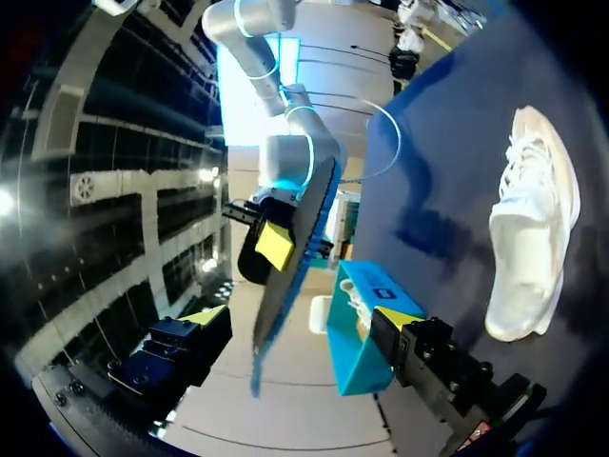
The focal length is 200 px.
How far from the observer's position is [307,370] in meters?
1.829

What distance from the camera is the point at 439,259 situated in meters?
0.365

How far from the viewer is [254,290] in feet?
9.418

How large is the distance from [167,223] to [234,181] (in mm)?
3525

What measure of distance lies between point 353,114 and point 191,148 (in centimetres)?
476.4

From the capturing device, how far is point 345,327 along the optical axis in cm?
76.8

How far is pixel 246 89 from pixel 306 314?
2.702m

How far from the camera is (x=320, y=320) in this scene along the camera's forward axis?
205.8cm

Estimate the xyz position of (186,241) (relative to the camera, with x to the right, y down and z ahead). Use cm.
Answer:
(-342.7, 23.5, 529.7)

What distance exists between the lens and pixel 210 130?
17.046 feet

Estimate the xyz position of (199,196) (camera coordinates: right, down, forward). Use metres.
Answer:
(-3.154, -1.130, 5.541)

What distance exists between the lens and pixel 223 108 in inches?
54.74

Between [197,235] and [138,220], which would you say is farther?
[197,235]

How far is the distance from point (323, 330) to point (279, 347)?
0.575m

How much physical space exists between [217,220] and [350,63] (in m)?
6.354

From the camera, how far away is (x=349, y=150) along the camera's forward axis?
204.5cm

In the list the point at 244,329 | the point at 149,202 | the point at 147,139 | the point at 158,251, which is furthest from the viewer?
the point at 158,251

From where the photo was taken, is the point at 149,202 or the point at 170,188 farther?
the point at 170,188

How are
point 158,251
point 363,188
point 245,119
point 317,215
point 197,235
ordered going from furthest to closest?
point 197,235 → point 158,251 → point 245,119 → point 363,188 → point 317,215

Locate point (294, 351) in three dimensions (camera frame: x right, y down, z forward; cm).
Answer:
(-9.0, 138.7, 207.2)

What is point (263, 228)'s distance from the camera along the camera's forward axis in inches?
8.43

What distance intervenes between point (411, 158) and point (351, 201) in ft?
4.370

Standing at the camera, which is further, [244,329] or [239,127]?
[244,329]
